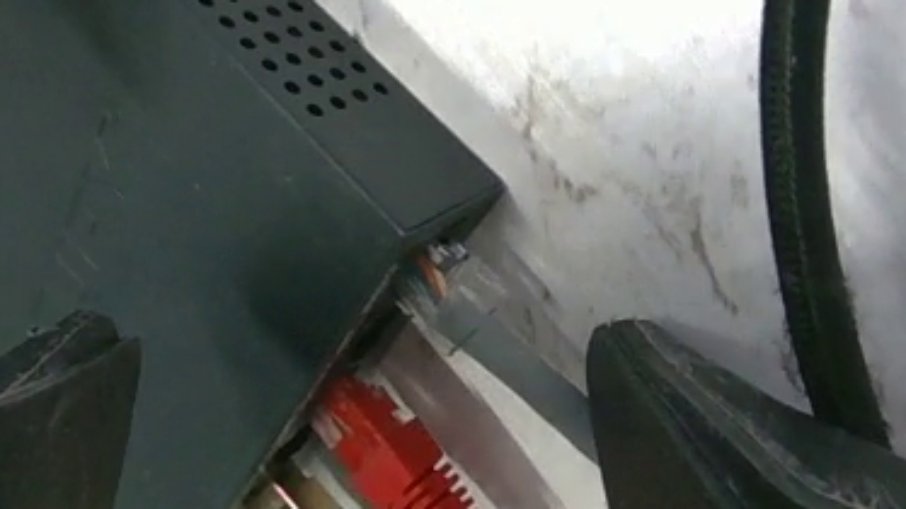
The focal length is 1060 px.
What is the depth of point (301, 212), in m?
0.149
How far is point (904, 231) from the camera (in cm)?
12.4
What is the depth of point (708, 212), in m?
0.139
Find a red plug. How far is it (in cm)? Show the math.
Position in the image: (381, 444)
Edges: (363, 500), (437, 445)
Size in the image = √((437 - 363)² + (500 - 445)²) = 92 px
Physical size ≈ 1.5 cm
Depth = focal length × physical size / size in the image = 1060 × 1.5 / 92 = 17.3 cm
